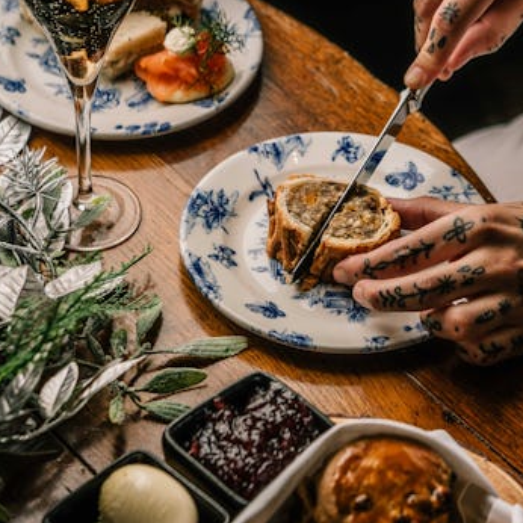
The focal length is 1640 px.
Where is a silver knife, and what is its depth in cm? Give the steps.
Pixel: (363, 171)
Edges: (290, 280), (428, 85)
Apparent span = √((428 - 290)² + (280 - 85)²) = 239 px
Actual span ≈ 15.5 cm
Distance from the camera = focal length × actual span / apparent span = 1640 × 15.5 / 239 = 106.4 cm
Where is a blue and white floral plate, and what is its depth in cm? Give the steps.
Pixel: (262, 280)
Edges: (192, 274), (473, 189)
Apparent span = √((473 - 192)² + (274 - 189)²) = 294 px
Actual span ≈ 18.6 cm
Distance from the camera = focal length × actual span / apparent span = 1640 × 18.6 / 294 = 103.8 cm
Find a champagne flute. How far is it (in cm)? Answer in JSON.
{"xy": [83, 18], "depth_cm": 93.6}
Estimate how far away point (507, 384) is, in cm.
97.0
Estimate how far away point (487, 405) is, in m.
0.957
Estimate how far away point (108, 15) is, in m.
0.941
